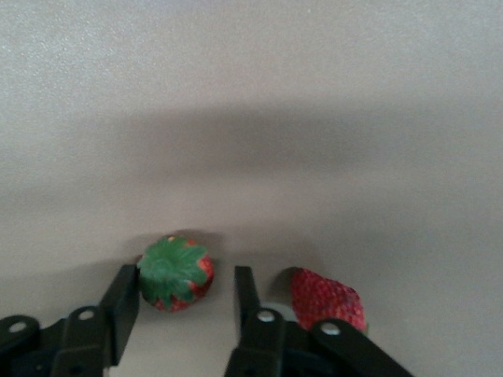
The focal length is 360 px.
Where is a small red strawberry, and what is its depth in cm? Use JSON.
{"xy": [320, 298], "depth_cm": 15.4}
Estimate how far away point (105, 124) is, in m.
0.155
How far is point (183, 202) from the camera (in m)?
0.163
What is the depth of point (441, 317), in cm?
18.3
